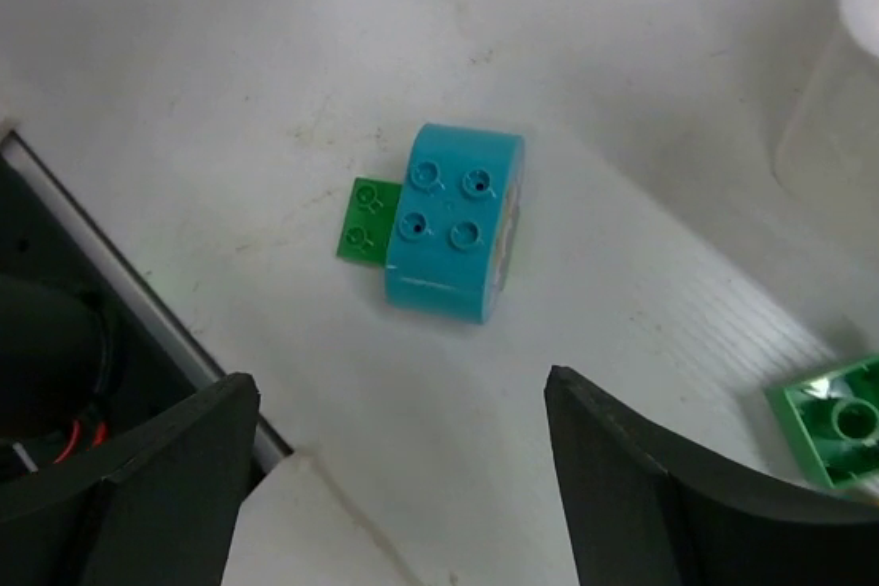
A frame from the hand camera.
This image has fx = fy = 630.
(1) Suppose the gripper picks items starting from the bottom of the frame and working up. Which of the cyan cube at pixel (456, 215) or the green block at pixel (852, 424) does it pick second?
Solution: the cyan cube
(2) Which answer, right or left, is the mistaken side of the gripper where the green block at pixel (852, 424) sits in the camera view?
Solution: left
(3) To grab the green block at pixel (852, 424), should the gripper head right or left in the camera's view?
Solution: right
